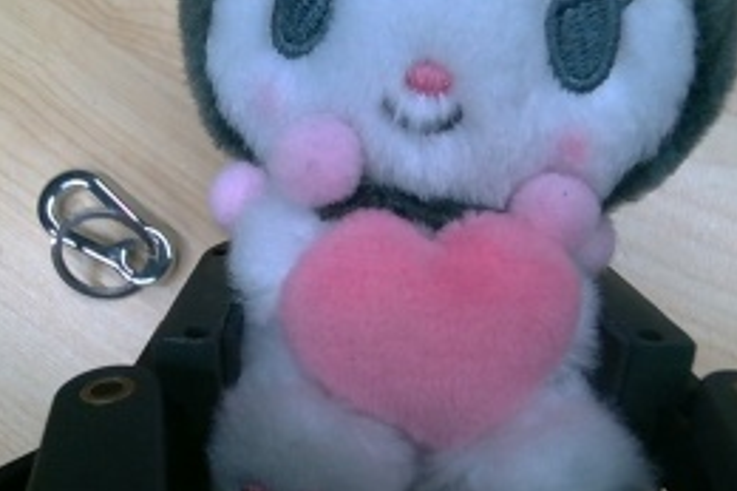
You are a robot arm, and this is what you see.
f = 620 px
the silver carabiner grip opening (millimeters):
32
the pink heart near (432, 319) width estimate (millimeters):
32
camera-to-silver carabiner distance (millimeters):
192
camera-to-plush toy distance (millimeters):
72
